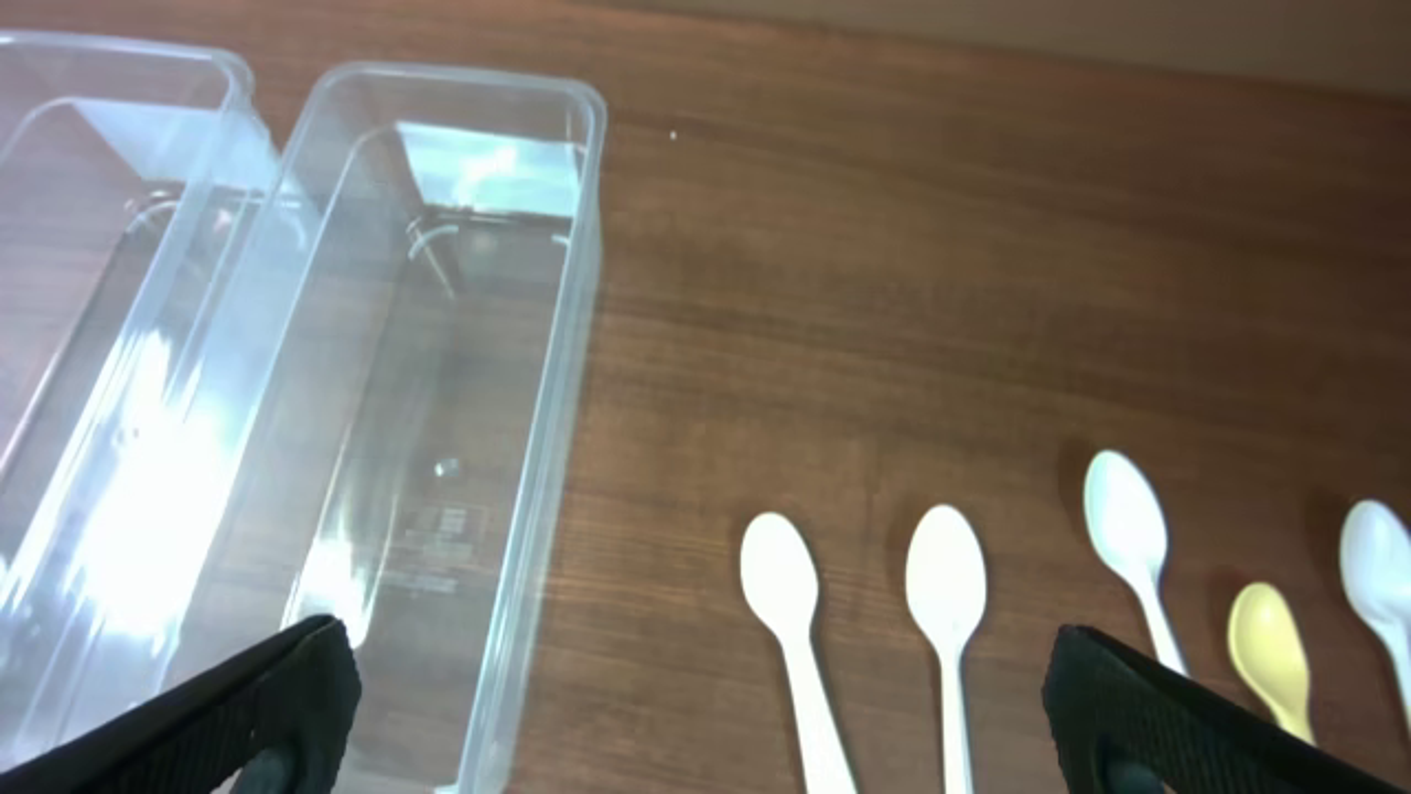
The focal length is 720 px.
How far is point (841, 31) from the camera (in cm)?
47.6
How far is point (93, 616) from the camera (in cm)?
30.5
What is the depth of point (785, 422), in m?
0.36
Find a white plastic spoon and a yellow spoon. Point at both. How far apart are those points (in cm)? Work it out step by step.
White plastic spoon: pixel (1125, 519), depth: about 34.0 cm
Yellow spoon: pixel (1266, 647), depth: about 32.0 cm
Difference in the image plane: about 7.6 cm
Depth difference = 34.0 - 32.0 = 2.0 cm
Distance = sqrt(difference in the image plane^2 + depth difference^2) = sqrt(7.6^2 + 2.0^2) = 7.9 cm
